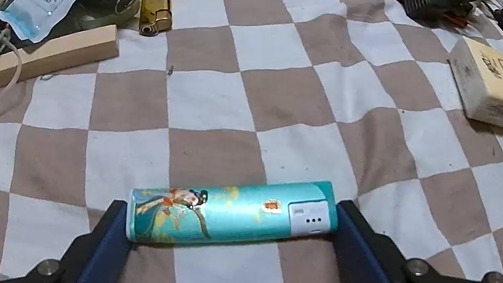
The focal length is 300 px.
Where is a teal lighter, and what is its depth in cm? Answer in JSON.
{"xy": [278, 211], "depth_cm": 10.7}
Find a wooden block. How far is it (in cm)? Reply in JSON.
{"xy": [88, 46], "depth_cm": 15.3}
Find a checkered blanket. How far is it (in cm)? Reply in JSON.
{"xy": [270, 82], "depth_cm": 15.3}
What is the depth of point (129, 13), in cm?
17.6
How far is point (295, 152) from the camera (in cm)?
13.0
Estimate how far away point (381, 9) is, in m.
0.195
